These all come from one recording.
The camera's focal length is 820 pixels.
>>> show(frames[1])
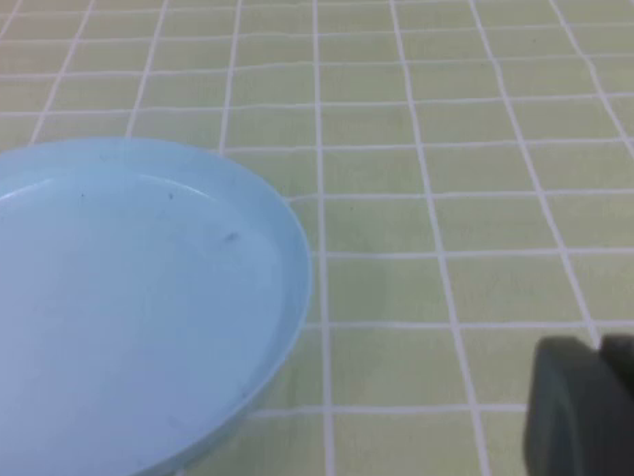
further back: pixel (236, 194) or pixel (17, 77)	Pixel (17, 77)
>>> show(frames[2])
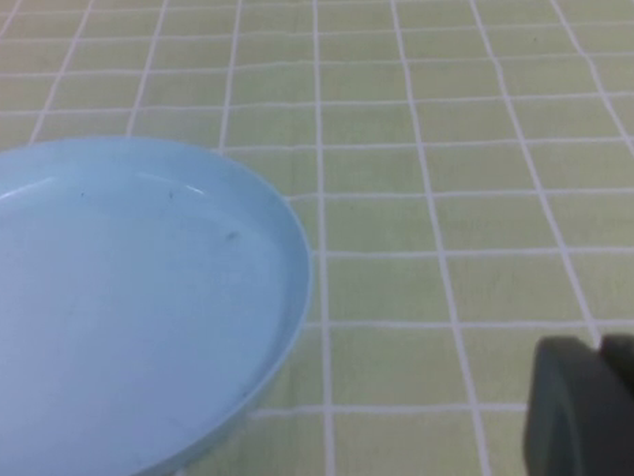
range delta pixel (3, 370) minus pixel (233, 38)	-24 cm
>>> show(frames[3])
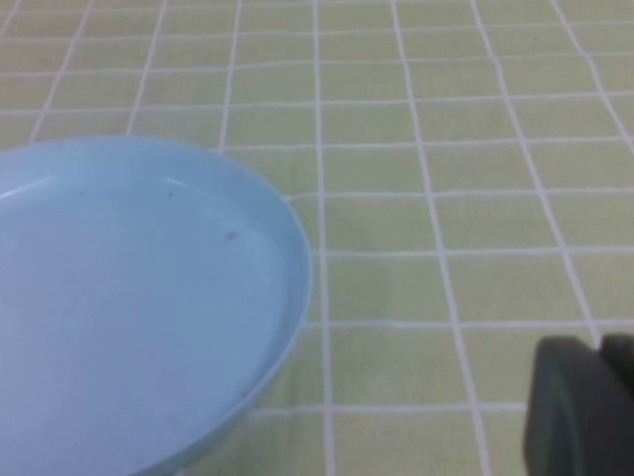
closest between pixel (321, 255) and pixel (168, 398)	Pixel (168, 398)
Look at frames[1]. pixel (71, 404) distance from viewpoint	30 cm
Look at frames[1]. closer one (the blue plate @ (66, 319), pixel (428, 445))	Pixel (428, 445)
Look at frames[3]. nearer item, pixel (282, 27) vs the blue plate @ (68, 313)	The blue plate @ (68, 313)
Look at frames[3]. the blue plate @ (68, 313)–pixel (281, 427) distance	11 cm
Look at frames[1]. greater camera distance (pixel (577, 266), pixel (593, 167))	Pixel (593, 167)
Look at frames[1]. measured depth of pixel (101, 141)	41 cm
